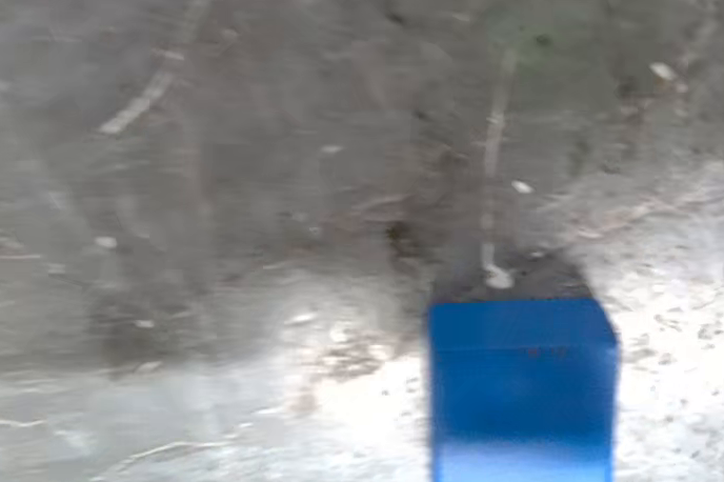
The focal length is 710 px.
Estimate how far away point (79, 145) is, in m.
0.11
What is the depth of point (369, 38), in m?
0.11
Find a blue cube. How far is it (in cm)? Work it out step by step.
Pixel: (522, 407)
Edges: (429, 410), (617, 405)
Apparent size = √((617 - 429)² + (410 - 405)²) = 188 px
Real size ≈ 2.9 cm
Depth = focal length · real size / apparent size = 710 · 2.9 / 188 = 11.0 cm
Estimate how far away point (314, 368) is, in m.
0.12
